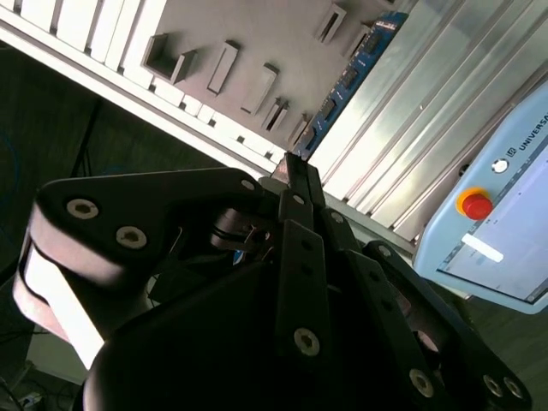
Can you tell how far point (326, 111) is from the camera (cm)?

17.5cm

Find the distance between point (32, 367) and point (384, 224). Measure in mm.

2335mm

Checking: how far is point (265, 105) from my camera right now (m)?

0.388m

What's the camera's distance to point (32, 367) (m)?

1.946m

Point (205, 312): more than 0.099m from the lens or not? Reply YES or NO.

NO

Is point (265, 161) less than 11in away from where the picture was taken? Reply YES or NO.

NO

